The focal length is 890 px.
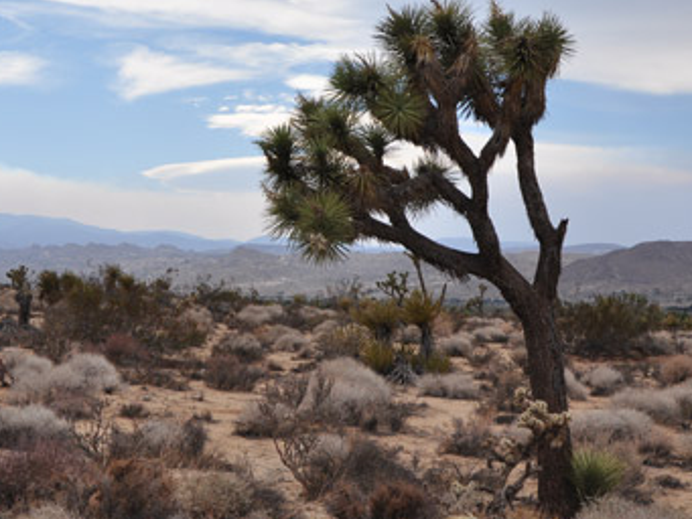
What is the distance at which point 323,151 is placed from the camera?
10.8m

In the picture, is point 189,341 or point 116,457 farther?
point 189,341

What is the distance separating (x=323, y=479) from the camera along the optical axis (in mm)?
10644

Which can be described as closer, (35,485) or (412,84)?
(35,485)

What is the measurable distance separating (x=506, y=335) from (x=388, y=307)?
1032 centimetres

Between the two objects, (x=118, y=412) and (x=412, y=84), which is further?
(x=118, y=412)

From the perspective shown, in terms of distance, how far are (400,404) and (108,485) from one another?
406 inches

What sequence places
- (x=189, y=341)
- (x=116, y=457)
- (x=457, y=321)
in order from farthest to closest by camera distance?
(x=457, y=321), (x=189, y=341), (x=116, y=457)

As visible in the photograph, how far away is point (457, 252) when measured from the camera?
10584 millimetres

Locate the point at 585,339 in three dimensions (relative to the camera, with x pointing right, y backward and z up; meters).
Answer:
(7.38, -28.58, -2.46)

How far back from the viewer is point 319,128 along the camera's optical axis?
11123mm

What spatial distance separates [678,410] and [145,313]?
13.1 meters

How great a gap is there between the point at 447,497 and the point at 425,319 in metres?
12.5

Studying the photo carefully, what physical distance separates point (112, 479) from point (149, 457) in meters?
3.16

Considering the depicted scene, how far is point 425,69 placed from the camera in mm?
10396

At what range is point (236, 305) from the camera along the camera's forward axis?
37.3 m

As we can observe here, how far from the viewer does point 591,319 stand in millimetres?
28595

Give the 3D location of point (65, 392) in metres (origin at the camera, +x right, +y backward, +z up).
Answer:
(-4.76, -14.95, -2.26)

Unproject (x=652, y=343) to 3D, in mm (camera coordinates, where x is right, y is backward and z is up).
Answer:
(9948, -30295, -2713)

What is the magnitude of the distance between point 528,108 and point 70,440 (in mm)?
6767

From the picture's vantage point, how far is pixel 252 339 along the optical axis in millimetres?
25337

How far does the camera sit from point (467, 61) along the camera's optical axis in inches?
405

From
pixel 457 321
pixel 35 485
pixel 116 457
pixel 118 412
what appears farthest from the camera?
pixel 457 321
